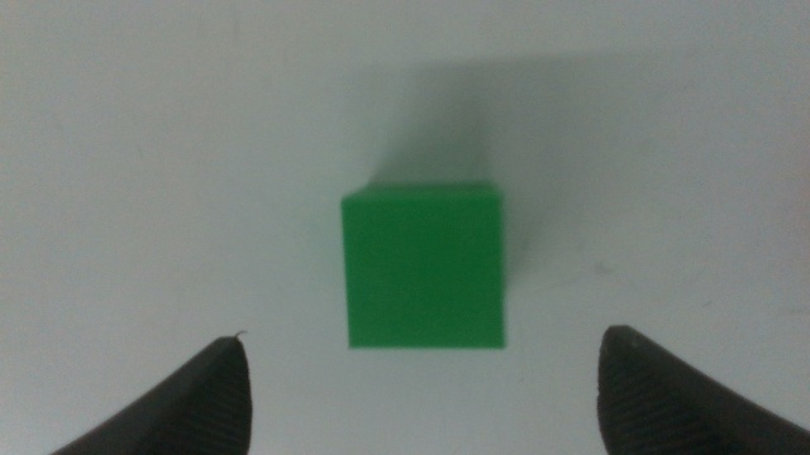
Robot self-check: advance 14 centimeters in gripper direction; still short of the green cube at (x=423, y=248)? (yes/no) no
